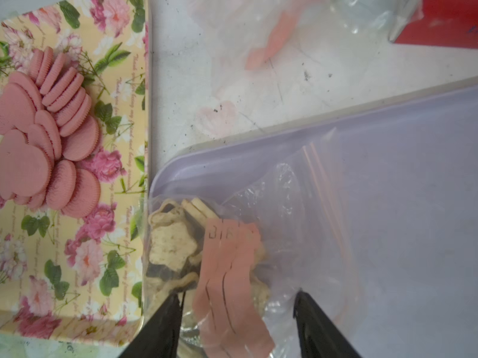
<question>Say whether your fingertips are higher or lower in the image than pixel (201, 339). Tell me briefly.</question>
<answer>The fingertips are higher in the image.</answer>
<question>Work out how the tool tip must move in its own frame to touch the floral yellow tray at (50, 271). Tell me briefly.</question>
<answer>Shift 18.1 cm left, 6.4 cm down and 7.3 cm forward.</answer>
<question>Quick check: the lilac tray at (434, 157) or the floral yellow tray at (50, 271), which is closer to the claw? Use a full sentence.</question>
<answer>Looking at the lilac tray at (434, 157) and the floral yellow tray at (50, 271), the one closer to the robot's fingers is the lilac tray.</answer>
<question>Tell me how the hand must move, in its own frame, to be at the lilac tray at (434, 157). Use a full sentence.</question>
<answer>It's 12.9 cm right, 4.5 cm up and 6.7 cm forward in the gripper's frame.</answer>
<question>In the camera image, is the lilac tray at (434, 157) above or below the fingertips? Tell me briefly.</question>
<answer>The lilac tray at (434, 157) appears above the fingertips in the camera image.</answer>
